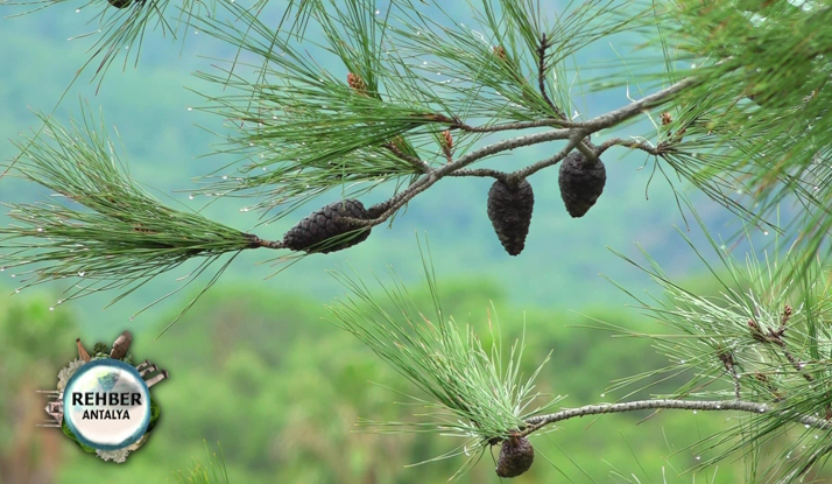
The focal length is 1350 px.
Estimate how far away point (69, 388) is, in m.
1.560
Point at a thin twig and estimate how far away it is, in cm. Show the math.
Position in the image: (664, 406)
Edge pixels: (527, 420), (830, 422)
Apparent span = √((830 - 527)² + (422 - 420)²) = 303 px
True span ≈ 25.2 cm
Depth = focal length × true span / apparent span = 1350 × 25.2 / 303 = 112.3 cm
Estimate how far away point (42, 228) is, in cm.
103.1
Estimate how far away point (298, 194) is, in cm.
109.3
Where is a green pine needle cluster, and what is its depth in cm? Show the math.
Position in the image: (442, 365)
Edge pixels: (335, 274), (521, 428)
Apparent span = √((521 - 335)² + (428 - 274)²) = 241 px
True span ≈ 22.1 cm
Depth = focal length × true span / apparent span = 1350 × 22.1 / 241 = 123.8 cm
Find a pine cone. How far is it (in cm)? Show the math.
Position in the image: (328, 229)
Edge pixels: (283, 244), (367, 215)
Apparent span = √((367 - 283)² + (244 - 215)²) = 89 px
True span ≈ 6.7 cm
Depth = focal length × true span / apparent span = 1350 × 6.7 / 89 = 101.6 cm
